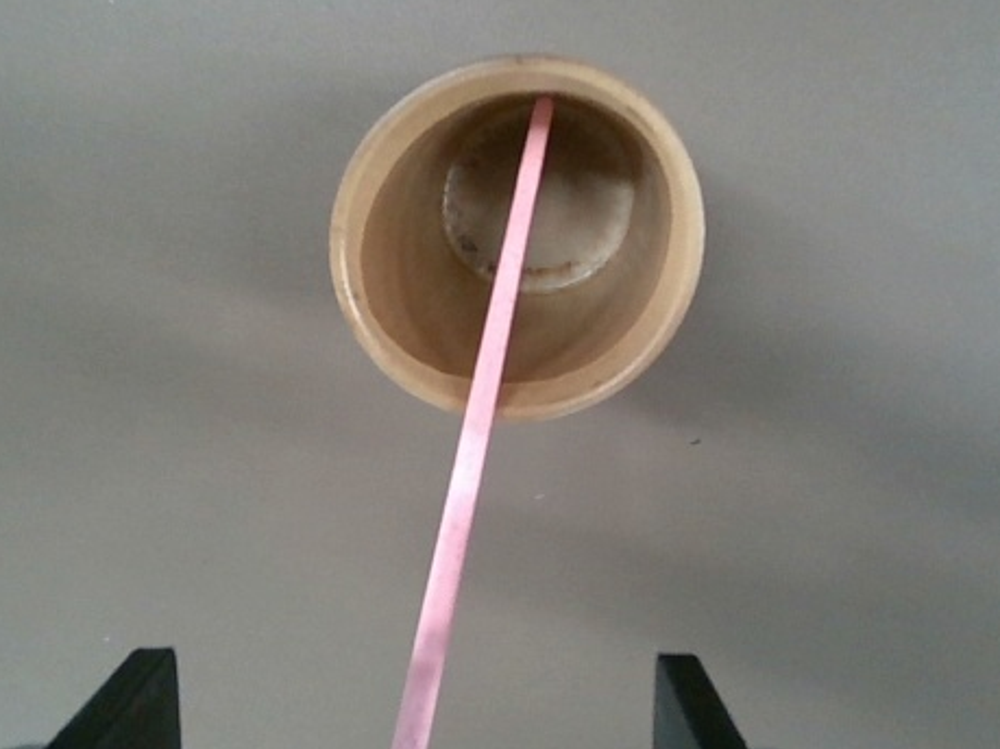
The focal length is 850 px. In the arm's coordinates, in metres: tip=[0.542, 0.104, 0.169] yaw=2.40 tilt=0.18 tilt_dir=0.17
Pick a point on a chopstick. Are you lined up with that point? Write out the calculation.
Chopstick: pixel (462, 499)
Going straight down, the gripper lands at: (430, 655)
Offset right in the image ≈ 0.005 m
Offset up in the image ≈ 0.026 m
Image right, in the arm's axes = (cos(yaw), sin(yaw)) = (cos(2.40), sin(2.40)) = (-0.737, 0.675)
Image up, in the arm's axes = (-sin(yaw), cos(yaw)) = (-0.675, -0.737)
Move = offset right × image right + offset up × image up = 0.005 × (-0.737, 0.675) + 0.026 × (-0.675, -0.737) = (-0.021, -0.016) m
New position = tip + move = (0.542, 0.104) + (-0.021, -0.016) = (0.521, 0.088) m
Distance to move = √((-0.021)² + (-0.016)²) = 0.026 m
Lined up (within 0.02 m)? 0.026 ≥ 0.02, so no
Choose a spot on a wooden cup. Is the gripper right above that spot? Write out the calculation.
Wooden cup: pixel (380, 281)
Going straight down, the gripper lands at: (430, 655)
Offset right in the image ≈ -0.020 m
Offset up in the image ≈ 0.067 m
Image right, in the arm's axes = (cos(yaw), sin(yaw)) = (cos(2.40), sin(2.40)) = (-0.737, 0.675)
Image up, in the arm's axes = (-sin(yaw), cos(yaw)) = (-0.675, -0.737)
Move = offset right × image right + offset up × image up = -0.020 × (-0.737, 0.675) + 0.067 × (-0.675, -0.737) = (-0.030, -0.063) m
New position = tip + move = (0.542, 0.104) + (-0.030, -0.063) = (0.512, 0.041) m
Distance to move = √((-0.030)² + (-0.063)²) = 0.070 m
Lined up (within 0.02 m)? 0.070 ≥ 0.02, so no
